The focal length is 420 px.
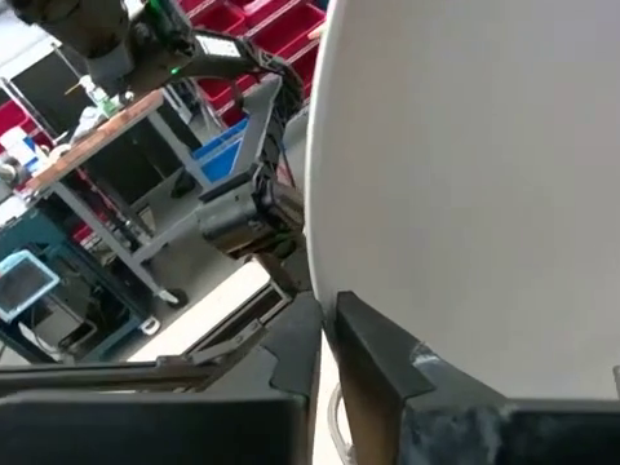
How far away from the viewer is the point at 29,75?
292.3 cm

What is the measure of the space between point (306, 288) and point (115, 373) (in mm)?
196

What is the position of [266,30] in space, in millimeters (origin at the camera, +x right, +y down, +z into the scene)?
(-327, -1513, 3112)

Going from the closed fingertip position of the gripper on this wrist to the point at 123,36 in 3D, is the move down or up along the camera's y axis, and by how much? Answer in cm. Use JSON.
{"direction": "up", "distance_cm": 16.9}

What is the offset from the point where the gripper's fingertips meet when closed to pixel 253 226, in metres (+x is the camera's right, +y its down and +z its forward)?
(-0.056, -0.024, 0.266)

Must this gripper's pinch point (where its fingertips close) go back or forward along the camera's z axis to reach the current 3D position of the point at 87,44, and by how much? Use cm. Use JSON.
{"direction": "forward", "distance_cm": 19.0}

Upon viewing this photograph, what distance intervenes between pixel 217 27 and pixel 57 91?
4.205 ft

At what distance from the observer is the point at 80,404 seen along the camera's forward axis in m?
0.03

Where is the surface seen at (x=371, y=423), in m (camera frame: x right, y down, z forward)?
(0.011, 0.034, 0.075)

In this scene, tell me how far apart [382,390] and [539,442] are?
0.109ft

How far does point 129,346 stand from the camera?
7.229 ft

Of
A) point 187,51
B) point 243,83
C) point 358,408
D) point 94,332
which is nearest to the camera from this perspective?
point 358,408

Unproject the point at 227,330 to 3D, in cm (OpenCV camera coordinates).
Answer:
(-9.0, 10.7, 45.3)

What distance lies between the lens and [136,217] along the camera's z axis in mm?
2555

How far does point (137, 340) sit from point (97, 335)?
254 millimetres

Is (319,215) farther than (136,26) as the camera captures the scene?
No

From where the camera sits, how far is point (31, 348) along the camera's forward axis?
2.06 m

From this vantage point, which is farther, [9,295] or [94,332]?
[94,332]

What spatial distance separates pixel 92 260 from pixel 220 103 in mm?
1634

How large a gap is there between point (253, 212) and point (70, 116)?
10.984 feet

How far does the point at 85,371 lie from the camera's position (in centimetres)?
36.0

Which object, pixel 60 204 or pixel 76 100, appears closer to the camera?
pixel 60 204

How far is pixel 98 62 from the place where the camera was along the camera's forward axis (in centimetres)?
31.6

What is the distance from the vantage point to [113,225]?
2169 mm

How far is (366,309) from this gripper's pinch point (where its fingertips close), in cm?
1.8

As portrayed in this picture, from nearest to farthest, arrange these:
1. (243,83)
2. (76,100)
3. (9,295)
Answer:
(243,83) → (9,295) → (76,100)

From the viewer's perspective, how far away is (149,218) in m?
2.58
